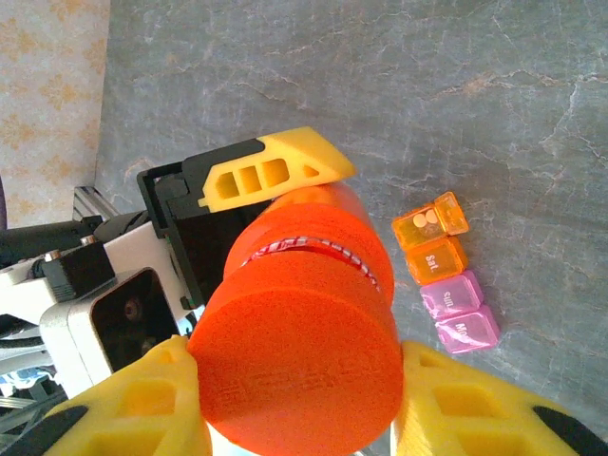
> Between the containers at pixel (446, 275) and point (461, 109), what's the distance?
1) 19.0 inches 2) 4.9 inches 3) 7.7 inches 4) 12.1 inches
2)
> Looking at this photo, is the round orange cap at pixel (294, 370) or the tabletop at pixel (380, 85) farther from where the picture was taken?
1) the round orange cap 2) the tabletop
2)
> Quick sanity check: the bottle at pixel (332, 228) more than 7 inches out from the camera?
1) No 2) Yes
1)
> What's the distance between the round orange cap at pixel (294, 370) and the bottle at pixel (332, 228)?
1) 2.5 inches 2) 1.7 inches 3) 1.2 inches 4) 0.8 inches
2)
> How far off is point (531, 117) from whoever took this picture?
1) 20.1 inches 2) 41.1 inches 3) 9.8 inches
3)
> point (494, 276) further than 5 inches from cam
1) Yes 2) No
1)
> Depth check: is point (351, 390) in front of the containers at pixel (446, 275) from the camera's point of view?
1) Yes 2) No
1)
